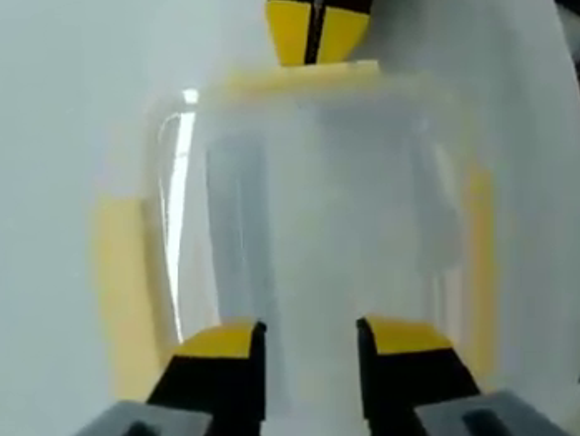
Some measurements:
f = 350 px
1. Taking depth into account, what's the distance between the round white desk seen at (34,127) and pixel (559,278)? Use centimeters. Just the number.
42.1
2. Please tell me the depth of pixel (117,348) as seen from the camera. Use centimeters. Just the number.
22.6
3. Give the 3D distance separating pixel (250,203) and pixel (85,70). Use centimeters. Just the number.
16.3
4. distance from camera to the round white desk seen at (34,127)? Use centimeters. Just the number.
22.1
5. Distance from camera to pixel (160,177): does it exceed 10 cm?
yes
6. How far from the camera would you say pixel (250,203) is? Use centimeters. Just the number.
21.2
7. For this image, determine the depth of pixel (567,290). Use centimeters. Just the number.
20.1
